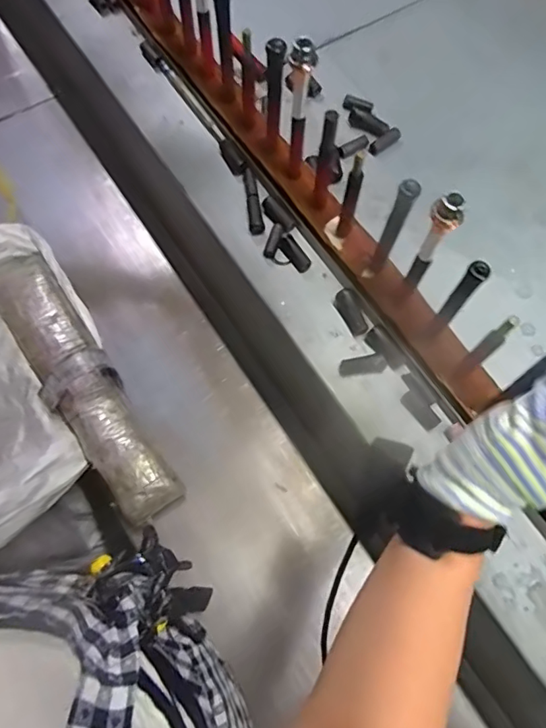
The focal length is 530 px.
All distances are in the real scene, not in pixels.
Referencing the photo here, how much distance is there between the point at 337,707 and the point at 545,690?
11.55 inches

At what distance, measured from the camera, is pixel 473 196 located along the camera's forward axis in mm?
681

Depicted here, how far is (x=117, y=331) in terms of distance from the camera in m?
0.838

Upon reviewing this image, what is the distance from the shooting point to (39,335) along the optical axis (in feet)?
2.433

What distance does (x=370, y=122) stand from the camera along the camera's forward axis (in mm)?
712

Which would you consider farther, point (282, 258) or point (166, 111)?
point (166, 111)

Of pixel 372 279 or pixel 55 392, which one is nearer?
pixel 372 279

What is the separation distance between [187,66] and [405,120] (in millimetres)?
322

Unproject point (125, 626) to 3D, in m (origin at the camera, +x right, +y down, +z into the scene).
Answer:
(-0.080, 0.142, 0.285)

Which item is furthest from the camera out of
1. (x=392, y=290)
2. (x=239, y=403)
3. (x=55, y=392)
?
(x=239, y=403)

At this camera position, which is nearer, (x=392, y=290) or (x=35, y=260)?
(x=392, y=290)

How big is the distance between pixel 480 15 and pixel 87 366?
0.782m

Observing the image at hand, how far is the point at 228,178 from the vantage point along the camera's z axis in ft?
2.266

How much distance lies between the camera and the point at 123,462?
26.15 inches

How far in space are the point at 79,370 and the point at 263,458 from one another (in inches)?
10.81

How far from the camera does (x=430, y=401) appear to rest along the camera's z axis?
57.3 cm

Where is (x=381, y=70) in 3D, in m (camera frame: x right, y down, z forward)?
(0.160, -0.433, 0.779)

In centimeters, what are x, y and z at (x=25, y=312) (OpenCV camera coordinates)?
(-35.7, -7.4, 76.1)

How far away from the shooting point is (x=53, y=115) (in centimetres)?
97.2

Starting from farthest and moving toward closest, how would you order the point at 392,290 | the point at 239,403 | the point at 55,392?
the point at 239,403 > the point at 55,392 > the point at 392,290

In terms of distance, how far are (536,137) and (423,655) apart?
26.40 inches

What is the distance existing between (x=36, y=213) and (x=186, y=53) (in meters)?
0.379

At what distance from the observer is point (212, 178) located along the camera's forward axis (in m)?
0.697
